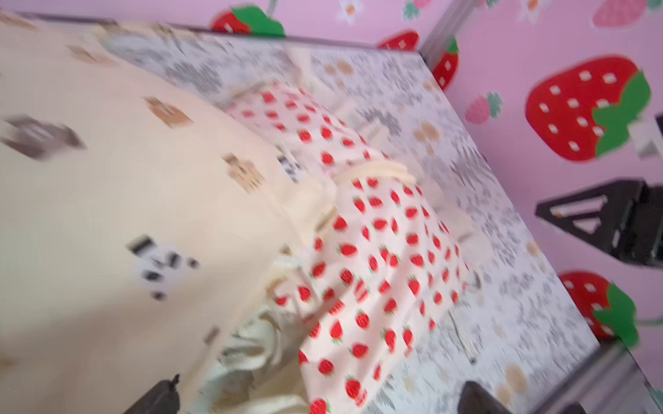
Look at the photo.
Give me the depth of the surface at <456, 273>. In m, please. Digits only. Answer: 0.425
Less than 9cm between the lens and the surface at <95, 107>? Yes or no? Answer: no
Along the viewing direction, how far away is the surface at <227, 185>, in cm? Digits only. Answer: 19.6
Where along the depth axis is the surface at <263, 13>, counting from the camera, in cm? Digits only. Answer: 55.8
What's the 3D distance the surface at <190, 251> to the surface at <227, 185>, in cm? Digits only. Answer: 4.9
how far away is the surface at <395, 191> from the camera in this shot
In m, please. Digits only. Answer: 0.368
